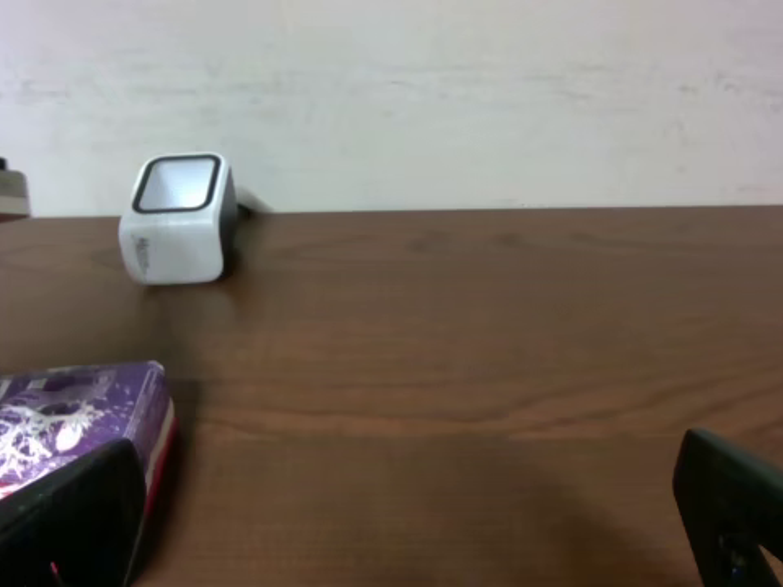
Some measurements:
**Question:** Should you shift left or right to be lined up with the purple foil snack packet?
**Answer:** left

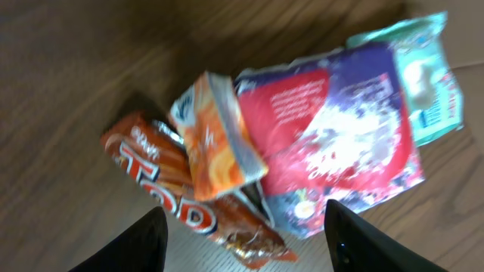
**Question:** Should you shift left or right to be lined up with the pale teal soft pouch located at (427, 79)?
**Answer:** right

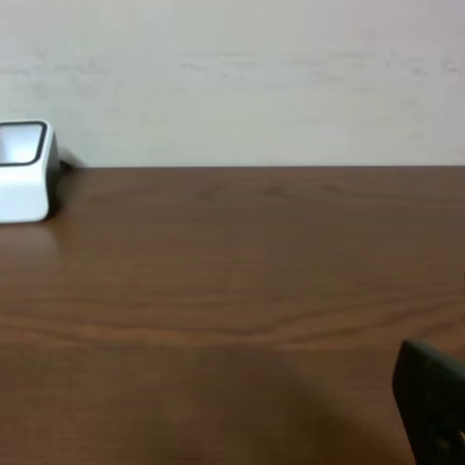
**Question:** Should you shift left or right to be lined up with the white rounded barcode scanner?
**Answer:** left

